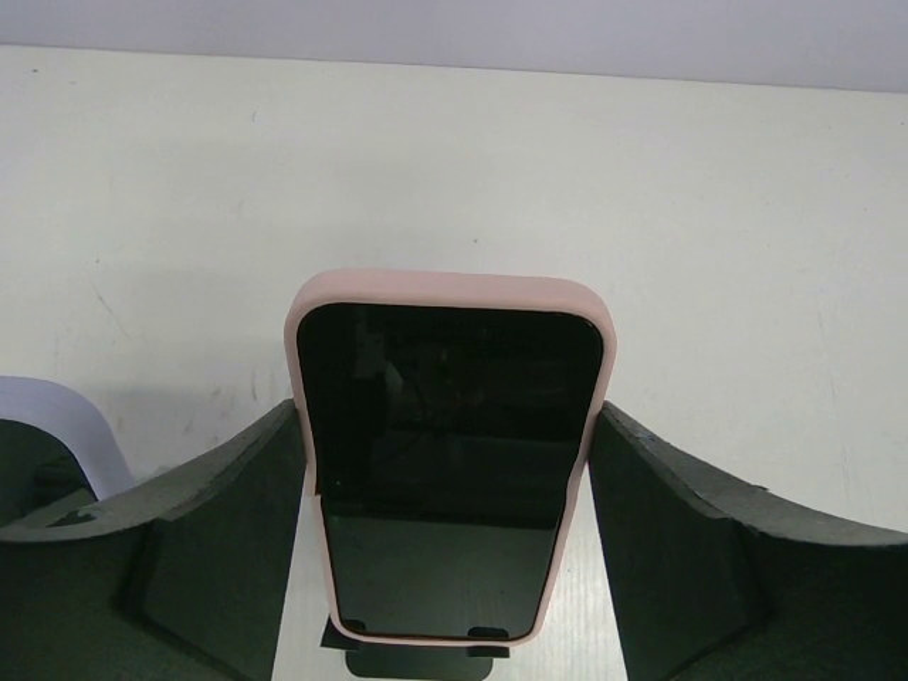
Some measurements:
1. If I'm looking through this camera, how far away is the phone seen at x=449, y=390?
5.0 inches
